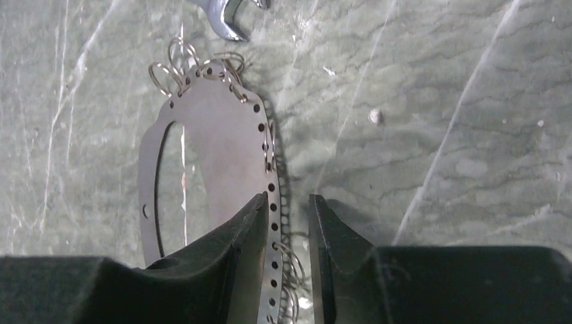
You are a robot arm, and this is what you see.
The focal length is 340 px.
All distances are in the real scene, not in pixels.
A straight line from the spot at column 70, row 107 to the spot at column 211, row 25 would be 16 cm long.
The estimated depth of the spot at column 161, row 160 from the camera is 21 cm.
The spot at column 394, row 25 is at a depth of 13 cm.
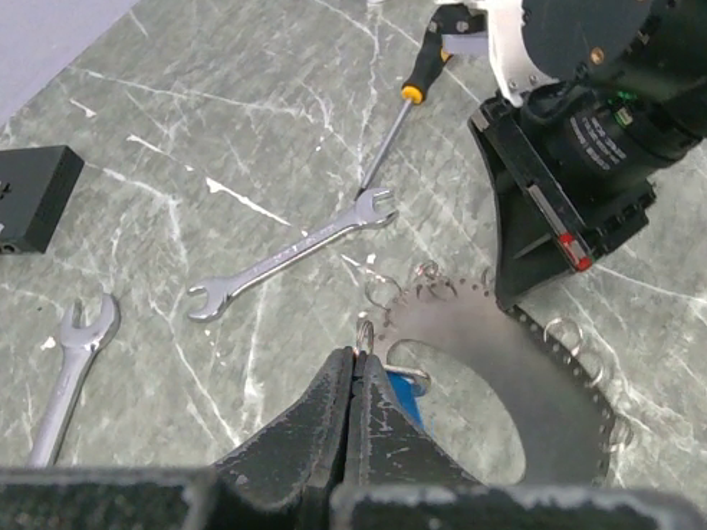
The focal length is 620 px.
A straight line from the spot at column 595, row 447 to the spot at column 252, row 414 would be 21 cm long.
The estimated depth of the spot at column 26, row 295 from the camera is 52 cm.
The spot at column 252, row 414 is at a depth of 40 cm.
